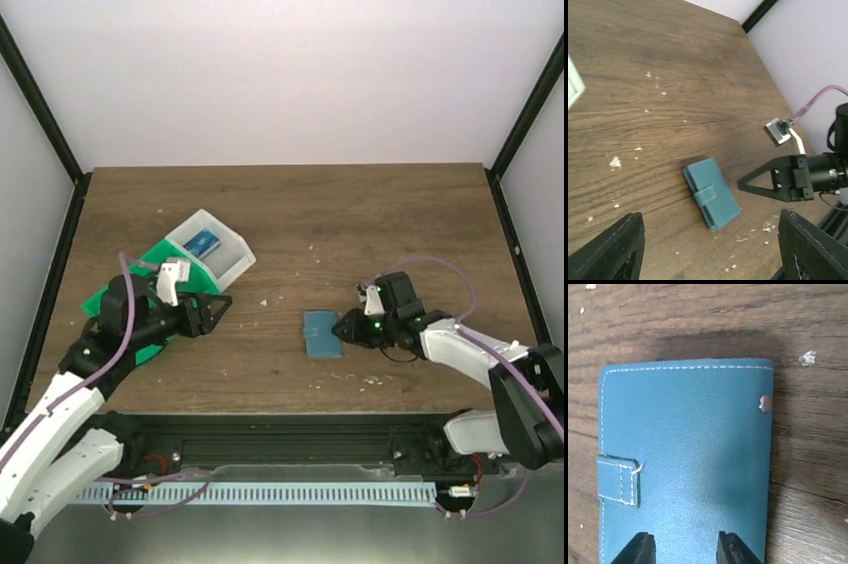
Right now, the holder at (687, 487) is 1.1 inches from the gripper tips.
